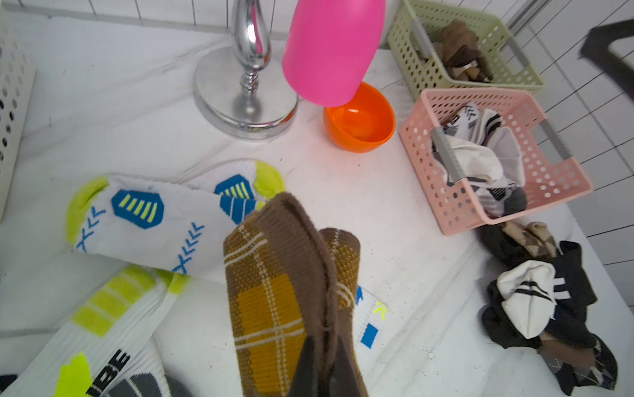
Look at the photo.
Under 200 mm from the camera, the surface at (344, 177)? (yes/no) No
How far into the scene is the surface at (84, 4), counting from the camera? 379 mm
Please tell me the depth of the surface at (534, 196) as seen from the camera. 503 mm
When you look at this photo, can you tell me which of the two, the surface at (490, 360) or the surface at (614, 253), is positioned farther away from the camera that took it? The surface at (614, 253)
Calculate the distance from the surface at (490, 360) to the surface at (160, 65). 585 mm
